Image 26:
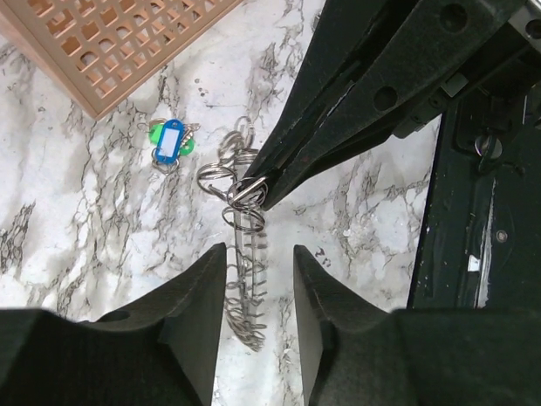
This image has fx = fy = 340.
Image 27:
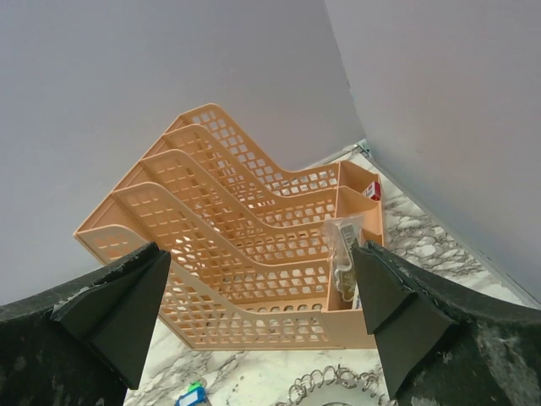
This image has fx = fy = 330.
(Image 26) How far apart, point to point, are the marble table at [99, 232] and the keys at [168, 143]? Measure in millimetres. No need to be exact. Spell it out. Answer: One hundred eleven millimetres
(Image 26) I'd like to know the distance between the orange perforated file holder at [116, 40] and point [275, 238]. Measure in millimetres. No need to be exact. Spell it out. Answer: Two hundred thirty-five millimetres
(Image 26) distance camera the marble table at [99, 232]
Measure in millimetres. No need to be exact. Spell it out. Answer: Three hundred twenty-eight millimetres
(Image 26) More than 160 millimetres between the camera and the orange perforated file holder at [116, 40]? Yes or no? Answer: Yes
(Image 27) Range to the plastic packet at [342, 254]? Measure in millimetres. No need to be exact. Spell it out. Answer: Four hundred thirty millimetres
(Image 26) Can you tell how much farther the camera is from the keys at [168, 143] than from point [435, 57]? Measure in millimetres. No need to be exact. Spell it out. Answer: Two hundred forty-seven millimetres
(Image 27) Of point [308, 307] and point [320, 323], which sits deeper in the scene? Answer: Point [308, 307]
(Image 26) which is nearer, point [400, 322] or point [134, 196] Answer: Point [400, 322]
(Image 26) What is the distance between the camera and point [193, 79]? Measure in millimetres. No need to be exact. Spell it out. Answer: Three hundred eighty millimetres
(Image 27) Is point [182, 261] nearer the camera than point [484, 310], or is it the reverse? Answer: Point [484, 310]
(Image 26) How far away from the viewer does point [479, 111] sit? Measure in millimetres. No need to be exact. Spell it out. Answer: Three hundred seventy-three millimetres
